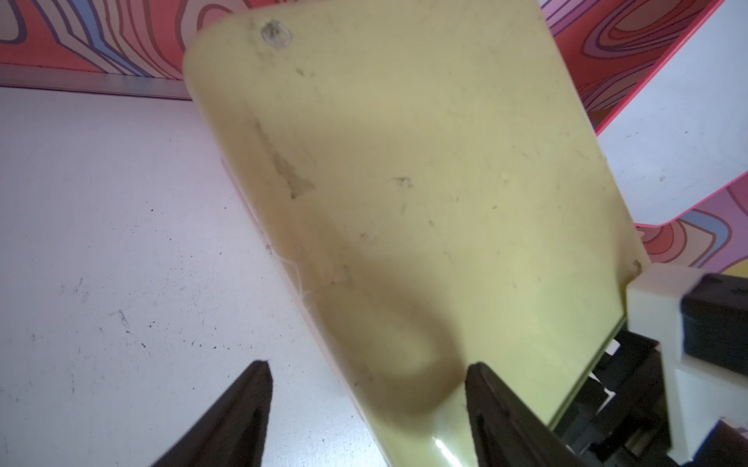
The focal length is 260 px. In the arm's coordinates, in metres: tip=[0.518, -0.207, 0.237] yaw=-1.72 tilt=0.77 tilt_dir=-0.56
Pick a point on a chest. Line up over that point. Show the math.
Chest: at (405, 162)
Where the gripper would land: (375, 377)
Error right in the picture ≈ 0.008 m
Error up in the picture ≈ 0.075 m
Picture right, in the arm's axes = (cos(yaw), sin(yaw)) = (cos(-1.72), sin(-1.72)) = (-0.149, -0.989)
Picture up, in the arm's axes = (-sin(yaw), cos(yaw)) = (0.989, -0.149)
Move = error right × picture right + error up × picture up = 0.008 × (-0.149, -0.989) + 0.075 × (0.989, -0.149) = (0.073, -0.019) m
Target = tip + move = (0.518, -0.207) + (0.073, -0.019) = (0.591, -0.226) m
Length of the move = √(0.073² + (-0.019)²) = 0.075 m
Lined up to begin with (within 0.02 m)? 0.075 ≥ 0.02, so no
